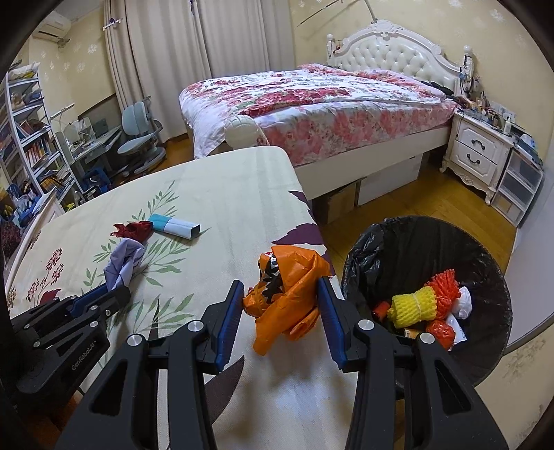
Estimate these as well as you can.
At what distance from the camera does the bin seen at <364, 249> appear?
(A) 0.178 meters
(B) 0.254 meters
B
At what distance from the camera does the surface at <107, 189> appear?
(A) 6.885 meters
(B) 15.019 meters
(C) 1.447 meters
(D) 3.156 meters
C
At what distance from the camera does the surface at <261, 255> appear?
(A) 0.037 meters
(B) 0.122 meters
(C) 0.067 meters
B
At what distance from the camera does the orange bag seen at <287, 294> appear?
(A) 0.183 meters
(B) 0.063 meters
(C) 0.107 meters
C
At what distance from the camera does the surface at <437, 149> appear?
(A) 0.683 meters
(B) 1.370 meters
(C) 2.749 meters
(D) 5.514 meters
B
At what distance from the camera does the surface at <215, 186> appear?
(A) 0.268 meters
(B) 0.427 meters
A
